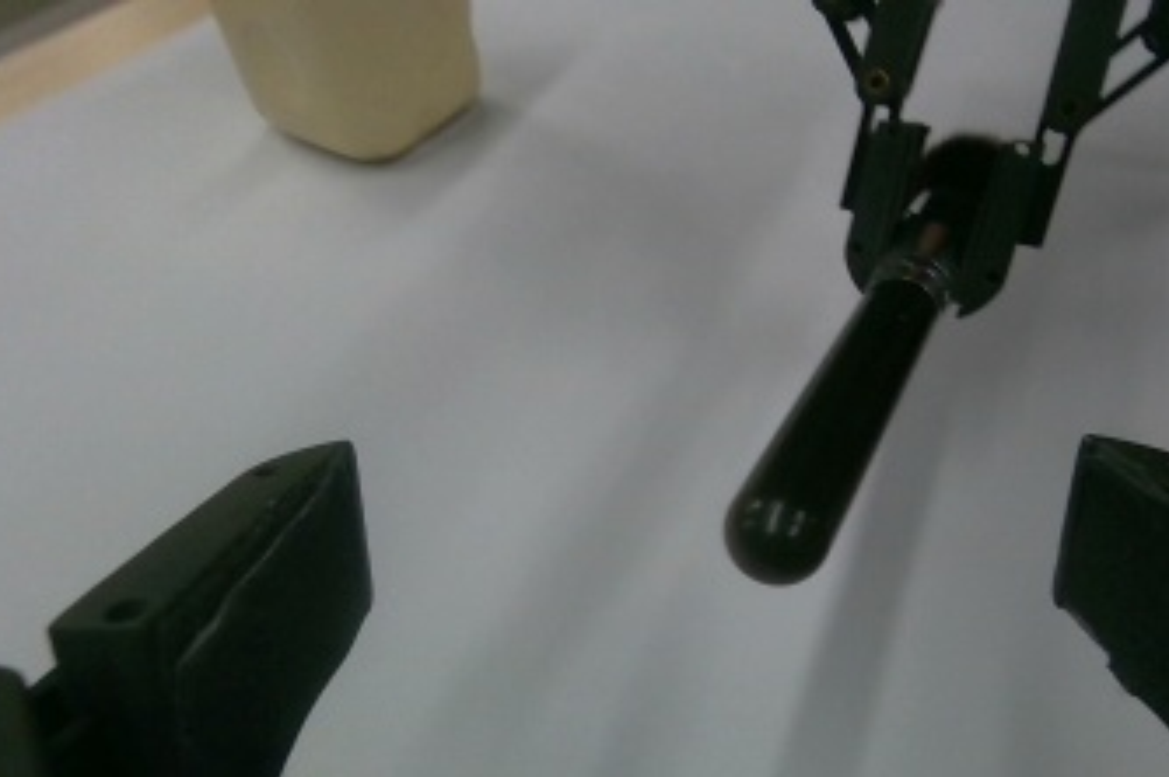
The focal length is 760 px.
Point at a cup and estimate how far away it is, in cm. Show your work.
Pixel: (358, 68)
Edges: (243, 82), (477, 82)
Apparent size = 477 - 243 = 234 px
True size ≈ 9.6 cm
Depth = focal length × true size / apparent size = 760 × 9.6 / 234 = 31.2 cm
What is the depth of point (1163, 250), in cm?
30.4
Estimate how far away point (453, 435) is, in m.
0.24
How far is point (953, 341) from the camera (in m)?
0.27
